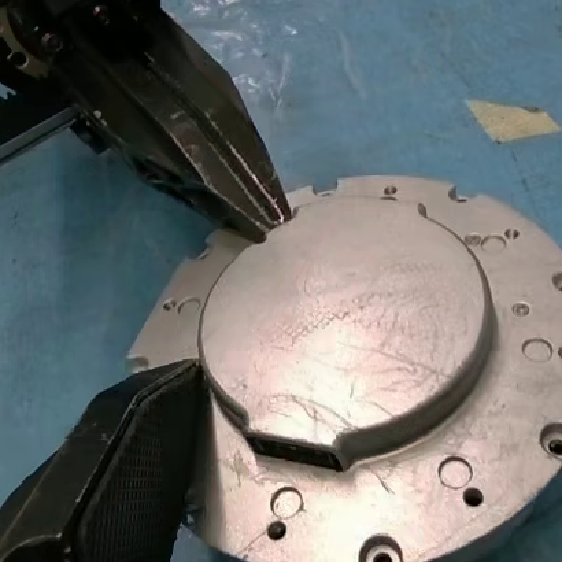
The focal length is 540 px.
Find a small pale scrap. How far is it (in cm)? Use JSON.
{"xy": [505, 122], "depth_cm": 19.2}
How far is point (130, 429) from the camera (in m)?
0.072
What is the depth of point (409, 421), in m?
0.082
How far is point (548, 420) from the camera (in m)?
0.083
